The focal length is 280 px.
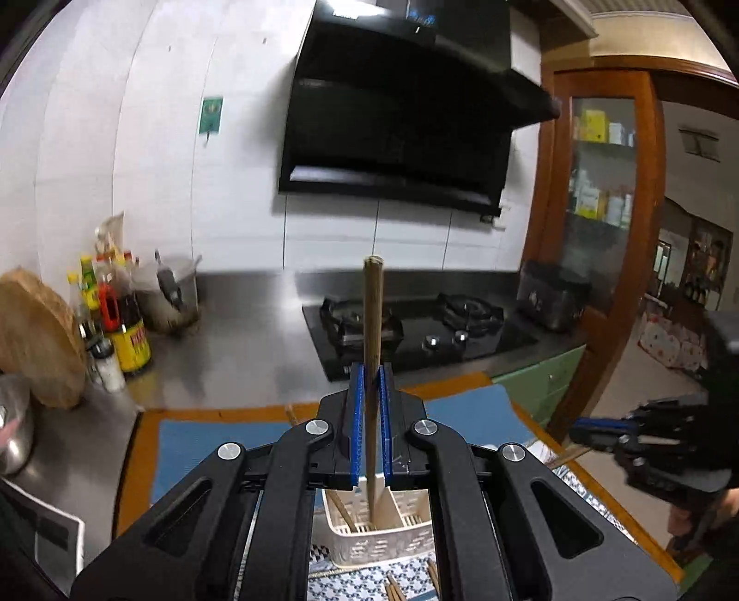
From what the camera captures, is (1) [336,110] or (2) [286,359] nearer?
(2) [286,359]

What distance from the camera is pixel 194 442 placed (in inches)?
13.77

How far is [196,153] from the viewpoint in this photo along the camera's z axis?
2.259 ft

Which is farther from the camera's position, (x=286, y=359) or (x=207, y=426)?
(x=286, y=359)

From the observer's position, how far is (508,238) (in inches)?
49.72

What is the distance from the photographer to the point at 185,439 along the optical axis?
1.138ft

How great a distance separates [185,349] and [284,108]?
779 mm

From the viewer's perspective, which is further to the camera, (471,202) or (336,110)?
(471,202)

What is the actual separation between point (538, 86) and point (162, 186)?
50.32 inches

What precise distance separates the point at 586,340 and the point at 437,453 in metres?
1.292

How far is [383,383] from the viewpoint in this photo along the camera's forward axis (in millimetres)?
107

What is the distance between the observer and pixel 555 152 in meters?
1.057

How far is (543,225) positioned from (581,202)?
246 millimetres

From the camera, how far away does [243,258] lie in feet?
2.900

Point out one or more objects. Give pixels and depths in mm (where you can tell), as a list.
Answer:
- wooden chopstick [372,324]: 104 mm
- white slotted utensil basket [384,546]

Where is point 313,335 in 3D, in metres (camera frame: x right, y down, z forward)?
(-0.168, 0.103, 0.794)

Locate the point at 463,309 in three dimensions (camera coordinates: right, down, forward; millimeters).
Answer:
(322, 38, 971)

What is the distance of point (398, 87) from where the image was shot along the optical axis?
2.404 ft
